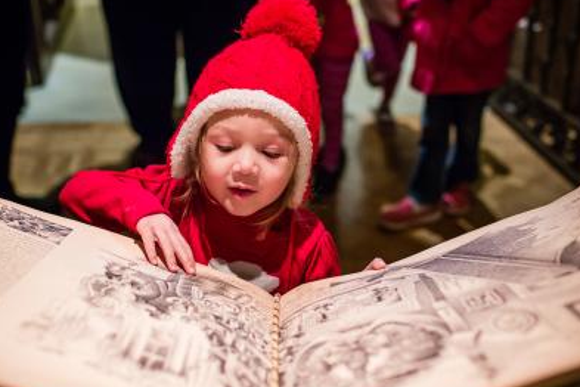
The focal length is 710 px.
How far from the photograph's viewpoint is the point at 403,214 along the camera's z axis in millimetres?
2142

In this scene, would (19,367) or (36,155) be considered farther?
(36,155)

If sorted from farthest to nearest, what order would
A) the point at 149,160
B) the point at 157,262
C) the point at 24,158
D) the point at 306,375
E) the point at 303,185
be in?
the point at 24,158 → the point at 149,160 → the point at 303,185 → the point at 157,262 → the point at 306,375

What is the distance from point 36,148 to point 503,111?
1.87 metres

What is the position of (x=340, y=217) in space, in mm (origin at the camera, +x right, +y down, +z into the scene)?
(156, 75, 2199)

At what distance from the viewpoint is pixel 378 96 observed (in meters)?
3.16

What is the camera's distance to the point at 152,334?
0.66 metres

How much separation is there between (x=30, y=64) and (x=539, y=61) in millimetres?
2203

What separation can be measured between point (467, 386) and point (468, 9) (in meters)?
1.49

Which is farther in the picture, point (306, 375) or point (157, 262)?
point (157, 262)

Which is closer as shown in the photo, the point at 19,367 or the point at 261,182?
the point at 19,367

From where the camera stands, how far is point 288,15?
3.28 feet

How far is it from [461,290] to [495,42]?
4.28 ft

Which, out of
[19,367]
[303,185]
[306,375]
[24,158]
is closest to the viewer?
[19,367]

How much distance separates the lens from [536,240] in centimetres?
76

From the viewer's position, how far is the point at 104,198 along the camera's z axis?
0.96m

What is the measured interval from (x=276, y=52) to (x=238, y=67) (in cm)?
7

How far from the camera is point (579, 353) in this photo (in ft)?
1.87

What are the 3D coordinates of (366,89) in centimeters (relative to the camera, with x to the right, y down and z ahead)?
(35, -48, 324)

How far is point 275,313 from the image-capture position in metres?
0.82

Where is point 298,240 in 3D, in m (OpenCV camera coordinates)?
(0.01, 0.07, 1.06)

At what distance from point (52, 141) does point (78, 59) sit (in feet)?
3.21

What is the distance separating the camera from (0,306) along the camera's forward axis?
2.04 feet
